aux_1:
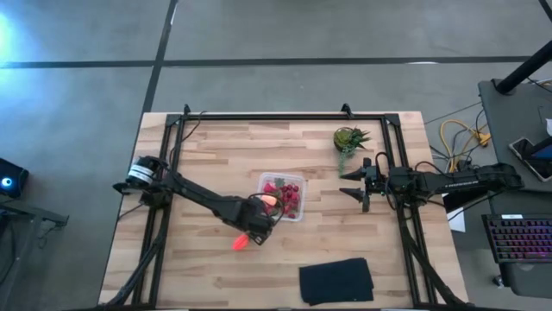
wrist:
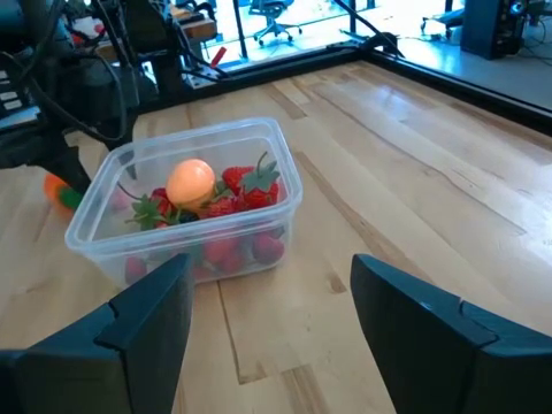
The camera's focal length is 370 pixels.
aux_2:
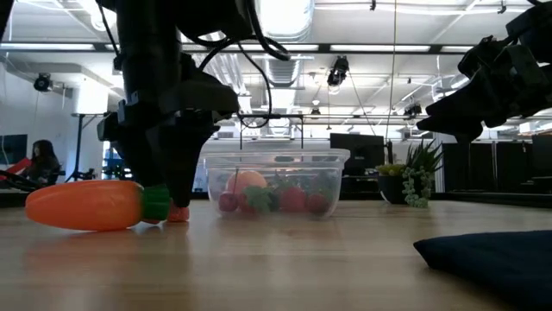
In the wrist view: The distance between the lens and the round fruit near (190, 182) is twelve inches.
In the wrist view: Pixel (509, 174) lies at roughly fourteen inches from the camera.
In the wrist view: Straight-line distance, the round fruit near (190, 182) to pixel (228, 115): thirteen inches.
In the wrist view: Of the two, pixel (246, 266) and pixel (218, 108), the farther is pixel (218, 108).
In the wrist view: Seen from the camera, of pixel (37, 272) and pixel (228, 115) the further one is pixel (228, 115).
